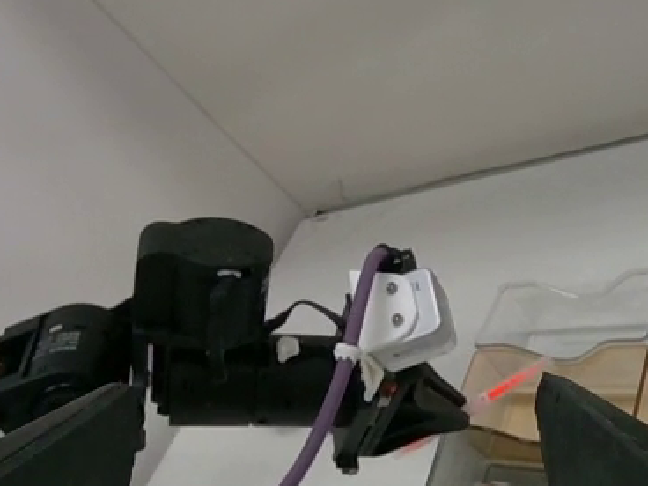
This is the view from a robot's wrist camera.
**For this image, determine the depth of the spot at (x=597, y=294). I need it in cm.**
65.4 centimeters

**For the spot at (x=48, y=103) and the spot at (x=374, y=404), which is farther from the camera?**
The spot at (x=48, y=103)

**Estimate how far from the lens the spot at (x=432, y=175) is. I need it in cm.**
101.9 centimeters

**Guess how far the spot at (x=391, y=375) is from the lens. I need it in cm.**
36.8 centimeters

**Depth reading at the spot at (x=115, y=157) in cm?**
103.2 centimeters

**From where this photo was taken, how far away is the spot at (x=411, y=171) in cm?**
103.7 centimeters

